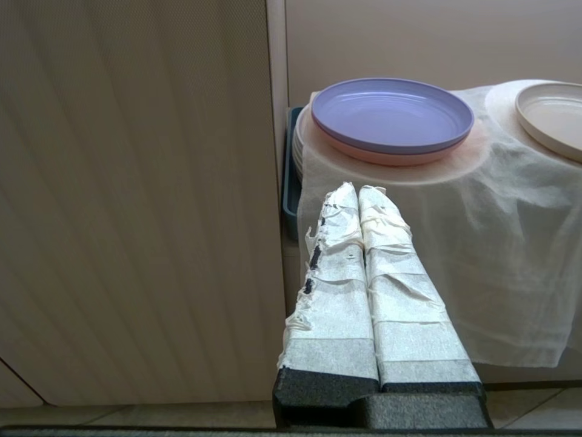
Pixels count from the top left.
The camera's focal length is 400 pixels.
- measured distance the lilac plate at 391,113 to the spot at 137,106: 33 centimeters
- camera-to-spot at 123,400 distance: 70 centimeters
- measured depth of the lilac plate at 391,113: 52 centimeters
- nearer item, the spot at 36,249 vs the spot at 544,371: the spot at 36,249
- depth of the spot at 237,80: 31 centimeters
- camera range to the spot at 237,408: 70 centimeters
